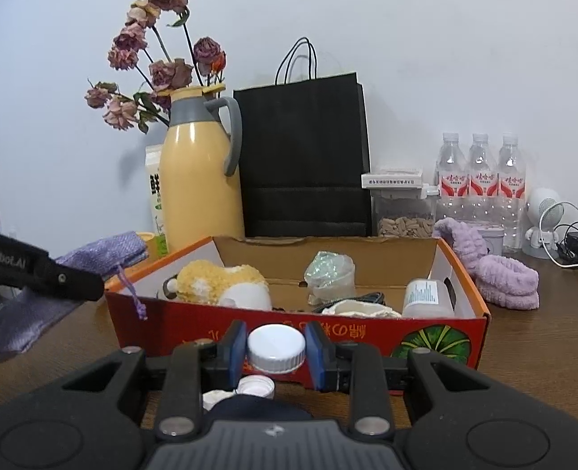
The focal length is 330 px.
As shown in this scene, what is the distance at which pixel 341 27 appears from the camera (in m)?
0.602

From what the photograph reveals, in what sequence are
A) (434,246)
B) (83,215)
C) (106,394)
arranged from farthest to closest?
(83,215), (434,246), (106,394)

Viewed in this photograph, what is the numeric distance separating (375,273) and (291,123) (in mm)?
319

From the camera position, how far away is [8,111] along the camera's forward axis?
1.063 meters

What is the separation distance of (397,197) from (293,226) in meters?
0.201

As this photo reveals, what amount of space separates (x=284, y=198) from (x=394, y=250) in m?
0.261

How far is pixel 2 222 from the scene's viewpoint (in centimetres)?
124.5

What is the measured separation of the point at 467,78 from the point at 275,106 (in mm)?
394

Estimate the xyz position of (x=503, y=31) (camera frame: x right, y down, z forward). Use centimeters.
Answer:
(44.8, -42.6, 48.6)

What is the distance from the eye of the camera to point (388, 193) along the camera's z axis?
52.3 cm

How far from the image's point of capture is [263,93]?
1.961 ft

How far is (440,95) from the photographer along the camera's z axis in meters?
0.574

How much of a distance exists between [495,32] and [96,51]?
110.1 centimetres

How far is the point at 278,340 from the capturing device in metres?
0.122

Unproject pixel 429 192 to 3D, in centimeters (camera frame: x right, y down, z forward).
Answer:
(22.4, -6.9, 49.8)

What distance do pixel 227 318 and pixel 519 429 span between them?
0.218 meters

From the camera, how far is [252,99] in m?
0.608

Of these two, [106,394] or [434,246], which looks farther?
[434,246]

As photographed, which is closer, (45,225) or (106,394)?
(106,394)

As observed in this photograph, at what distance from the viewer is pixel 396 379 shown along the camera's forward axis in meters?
0.086

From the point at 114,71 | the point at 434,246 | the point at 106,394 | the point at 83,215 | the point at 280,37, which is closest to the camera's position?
the point at 106,394

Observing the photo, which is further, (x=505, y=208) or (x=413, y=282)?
(x=505, y=208)

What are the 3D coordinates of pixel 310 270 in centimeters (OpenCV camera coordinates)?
(2.5, 4.1, 38.8)
